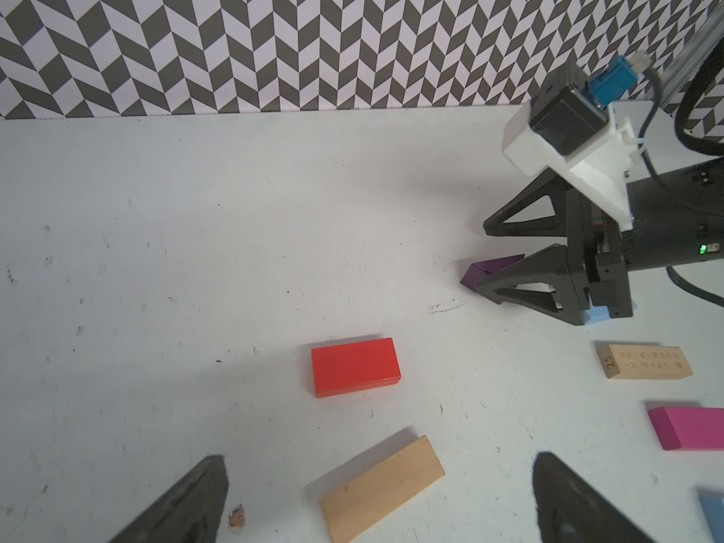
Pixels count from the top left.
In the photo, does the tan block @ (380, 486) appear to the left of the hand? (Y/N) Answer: N.
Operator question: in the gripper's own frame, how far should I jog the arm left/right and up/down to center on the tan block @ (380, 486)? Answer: Right by 1.5 centimeters, down by 10.1 centimeters.
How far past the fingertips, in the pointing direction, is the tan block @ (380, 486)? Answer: About 5.1 centimeters.
